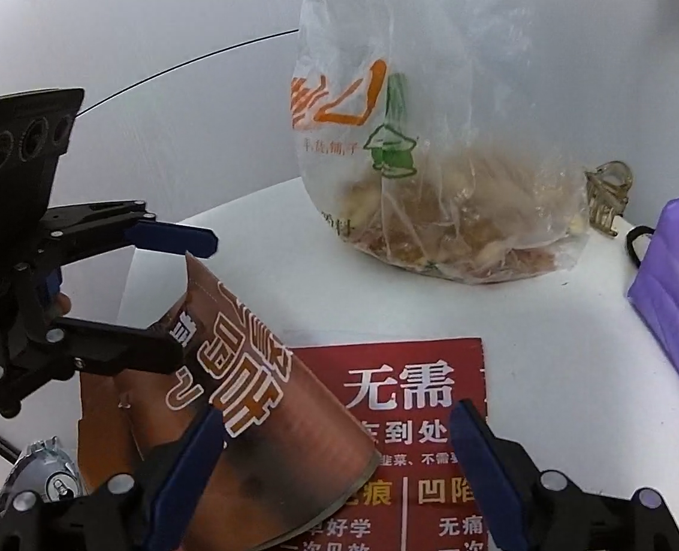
### Does the camera see pixel [371, 402] from a shorter distance than pixel [355, 461]? Yes or no?
no

### Quick one: depth of pixel [196, 144], in centimeters?
approx. 40.4 cm

### I want to know how far pixel [483, 466] is from the camera. (Unit: centimeters)
approx. 8.0 cm

### In this image, is pixel [465, 412] over 20 cm away from the camera? Yes or no?
no

